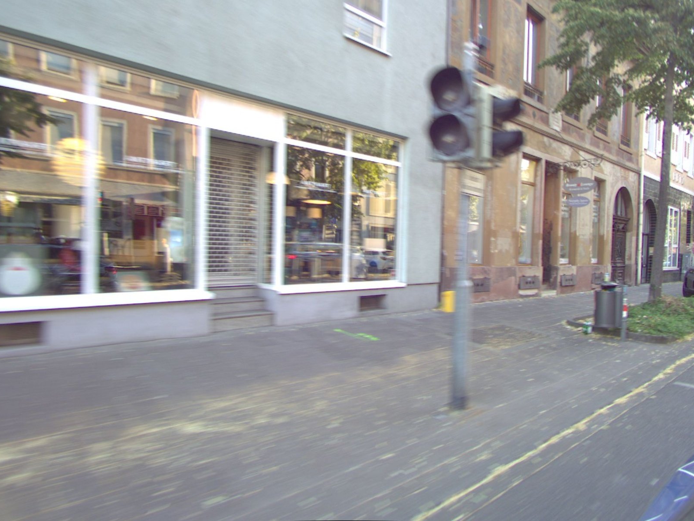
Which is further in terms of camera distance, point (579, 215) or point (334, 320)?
point (579, 215)

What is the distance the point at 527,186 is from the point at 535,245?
167 centimetres

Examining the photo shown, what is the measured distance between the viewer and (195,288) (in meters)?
5.74

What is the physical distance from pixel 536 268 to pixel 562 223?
2015mm

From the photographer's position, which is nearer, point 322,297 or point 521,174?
point 322,297

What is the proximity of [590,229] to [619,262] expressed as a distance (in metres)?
3.69

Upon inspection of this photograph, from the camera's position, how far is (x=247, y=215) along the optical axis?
774 cm

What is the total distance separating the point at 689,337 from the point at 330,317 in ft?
20.5

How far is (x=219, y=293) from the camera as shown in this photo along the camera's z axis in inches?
261

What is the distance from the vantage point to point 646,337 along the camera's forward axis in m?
7.19

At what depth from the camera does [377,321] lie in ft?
23.8

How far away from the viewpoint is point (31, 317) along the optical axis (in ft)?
15.1

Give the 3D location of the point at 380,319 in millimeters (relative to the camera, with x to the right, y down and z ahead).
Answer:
(578, 984, 7466)

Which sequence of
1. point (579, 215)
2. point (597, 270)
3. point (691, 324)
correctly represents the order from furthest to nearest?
point (597, 270), point (579, 215), point (691, 324)

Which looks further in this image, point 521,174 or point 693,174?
point 693,174

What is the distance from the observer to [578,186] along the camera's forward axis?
12.0 meters

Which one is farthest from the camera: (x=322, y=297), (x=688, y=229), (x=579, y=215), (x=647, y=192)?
(x=688, y=229)

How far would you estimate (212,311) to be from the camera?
6.24 metres

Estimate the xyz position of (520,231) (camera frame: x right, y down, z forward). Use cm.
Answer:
(457, -73, 1135)

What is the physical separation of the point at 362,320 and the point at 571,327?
12.6 ft

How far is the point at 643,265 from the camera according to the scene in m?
17.6

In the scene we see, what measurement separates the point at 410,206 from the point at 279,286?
3134 mm

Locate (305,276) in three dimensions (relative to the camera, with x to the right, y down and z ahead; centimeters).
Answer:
(-88, 32, 898)
